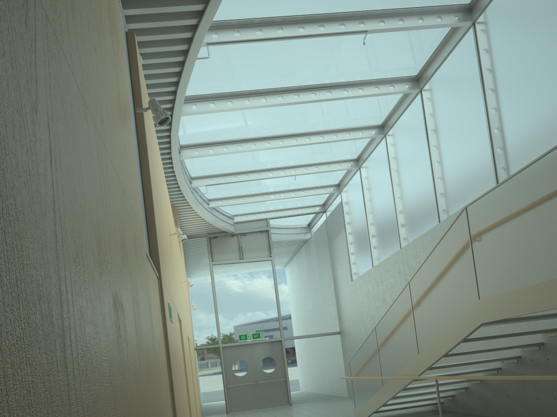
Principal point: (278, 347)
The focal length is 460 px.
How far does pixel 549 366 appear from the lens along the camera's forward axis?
6063 mm

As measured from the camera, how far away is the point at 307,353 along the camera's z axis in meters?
14.8

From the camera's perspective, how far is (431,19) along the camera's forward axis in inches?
265

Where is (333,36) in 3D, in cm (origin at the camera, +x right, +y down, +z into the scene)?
(77, -440, 655)

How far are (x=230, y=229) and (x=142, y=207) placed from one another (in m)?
11.1

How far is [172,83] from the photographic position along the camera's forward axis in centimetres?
658

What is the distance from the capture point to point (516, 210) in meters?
4.14

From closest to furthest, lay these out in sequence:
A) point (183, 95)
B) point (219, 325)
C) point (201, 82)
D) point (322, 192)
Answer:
point (183, 95)
point (201, 82)
point (322, 192)
point (219, 325)

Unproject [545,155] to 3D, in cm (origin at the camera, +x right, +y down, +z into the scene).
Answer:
(216, -155, 373)

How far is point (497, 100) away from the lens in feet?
21.4

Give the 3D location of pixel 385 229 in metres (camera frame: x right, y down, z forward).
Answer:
(2.49, -2.73, 10.76)

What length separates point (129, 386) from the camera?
5.23 ft

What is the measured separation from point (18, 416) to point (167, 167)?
9607mm

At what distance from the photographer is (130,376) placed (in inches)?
64.6

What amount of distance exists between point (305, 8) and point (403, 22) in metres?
1.66

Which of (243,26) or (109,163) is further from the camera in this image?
(243,26)

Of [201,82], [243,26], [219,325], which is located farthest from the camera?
[219,325]

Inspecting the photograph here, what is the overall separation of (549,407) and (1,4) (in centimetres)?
689

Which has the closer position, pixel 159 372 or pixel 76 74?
pixel 76 74

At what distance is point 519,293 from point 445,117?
198 inches

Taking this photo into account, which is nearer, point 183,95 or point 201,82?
point 183,95

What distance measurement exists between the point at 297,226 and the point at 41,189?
579 inches

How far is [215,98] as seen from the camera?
7890mm
